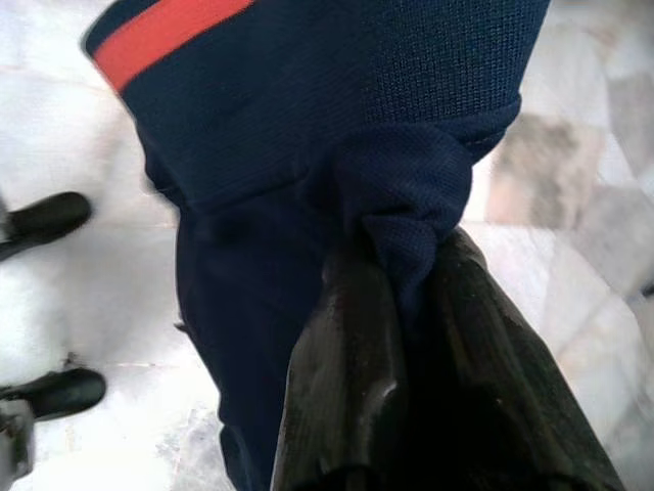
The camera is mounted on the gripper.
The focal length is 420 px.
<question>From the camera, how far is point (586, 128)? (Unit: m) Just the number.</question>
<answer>1.026</answer>
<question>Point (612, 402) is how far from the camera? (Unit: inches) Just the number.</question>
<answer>38.5</answer>
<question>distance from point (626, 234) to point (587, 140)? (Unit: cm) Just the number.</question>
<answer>25.7</answer>
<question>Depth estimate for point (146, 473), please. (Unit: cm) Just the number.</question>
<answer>68.0</answer>
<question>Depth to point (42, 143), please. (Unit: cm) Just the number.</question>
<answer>69.8</answer>
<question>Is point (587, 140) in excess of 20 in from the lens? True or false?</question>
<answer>true</answer>
